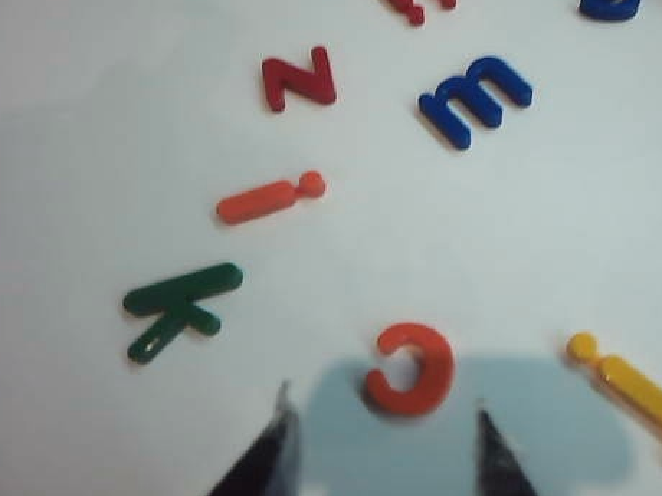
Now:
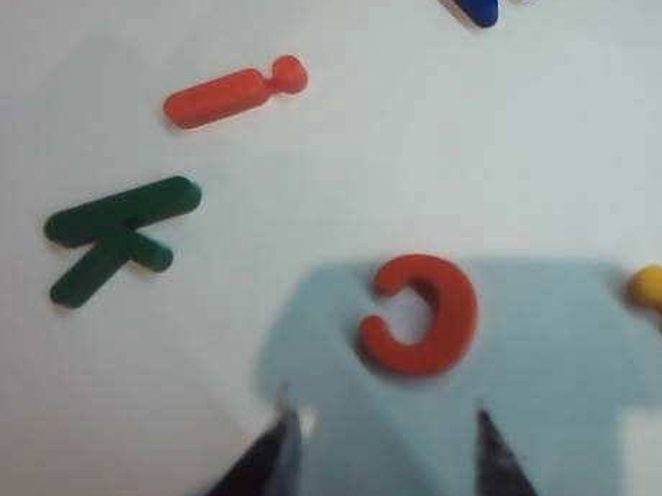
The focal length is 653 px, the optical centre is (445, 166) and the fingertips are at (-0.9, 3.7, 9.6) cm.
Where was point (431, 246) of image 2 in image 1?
[419, 316]
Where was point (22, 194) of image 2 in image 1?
[103, 275]
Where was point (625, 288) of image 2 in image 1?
[563, 349]
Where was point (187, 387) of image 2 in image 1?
[232, 424]
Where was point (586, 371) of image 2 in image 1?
[534, 412]
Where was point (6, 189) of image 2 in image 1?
[90, 271]
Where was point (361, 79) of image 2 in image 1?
[367, 188]
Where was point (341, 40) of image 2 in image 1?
[352, 159]
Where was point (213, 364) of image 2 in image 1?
[252, 407]
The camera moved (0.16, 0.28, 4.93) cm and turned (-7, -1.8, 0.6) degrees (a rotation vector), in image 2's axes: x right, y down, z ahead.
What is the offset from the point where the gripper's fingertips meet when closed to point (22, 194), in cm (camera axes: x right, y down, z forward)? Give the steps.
In image 1: (103, 275)
Lens distortion: small
Corrected for the turn = (103, 275) rotated by (7, 1.8, -0.6) degrees = (134, 197)
Shift in x = 134 − 22 = 112 px
Pixels from centre = 134 − 445 = -311 px
Depth = (focal length × move right − pixels from centre × move ahead) ÷ shift = (653 × 0.16 − (-311) × 4.93) ÷ 112 = (104.48 − (-1533.23)) ÷ 112 = 1637.71 ÷ 112 = 14.6 cm
Right of the camera = (x − centre x) × depth ÷ focal length = (22 − 445) × 14.6 ÷ 653 = -9.5 cm
Down from the camera = (y − centre y) × depth ÷ focal length = (194 − 166) × 14.6 ÷ 653 = 0.6 cm
From the fingertips = (right, down, depth) − fingertips = (-9.5, 0.6, 14.6) − (-0.9, 3.7, 9.6) = (-8.6, -3.1, 5.0) cm
Between the fingers? no
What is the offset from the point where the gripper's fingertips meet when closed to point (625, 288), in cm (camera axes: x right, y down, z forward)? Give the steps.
In image 1: (563, 349)
Lens distortion: small
Corrected for the turn = (563, 349) rotated by (7, 1.8, -0.6) degrees = (582, 265)
Shift in x = 582 − 625 = -43 px
Pixels from centre = 582 − 445 = 137 px
Depth = (focal length × move right − pixels from centre × move ahead) ÷ shift = (653 × 0.16 − 137 × 4.93) ÷ (-43) = (104.48 − 675.41) ÷ (-43) = -570.93 ÷ (-43) = 13.3 cm
Right of the camera = (x − centre x) × depth ÷ focal length = (625 − 445) × 13.3 ÷ 653 = 3.7 cm
Down from the camera = (y − centre y) × depth ÷ focal length = (288 − 166) × 13.3 ÷ 653 = 2.5 cm
From the fingertips = (right, down, depth) − fingertips = (3.7, 2.5, 13.3) − (-0.9, 3.7, 9.6) = (4.6, -1.2, 3.7) cm
Between the fingers? no
